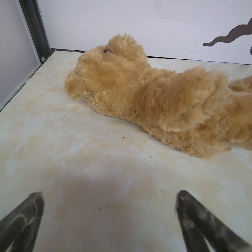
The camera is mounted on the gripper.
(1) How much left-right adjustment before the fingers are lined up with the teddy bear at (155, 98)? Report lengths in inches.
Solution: Estimate: 2.1 in right.
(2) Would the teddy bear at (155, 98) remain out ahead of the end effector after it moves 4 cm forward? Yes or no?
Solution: yes
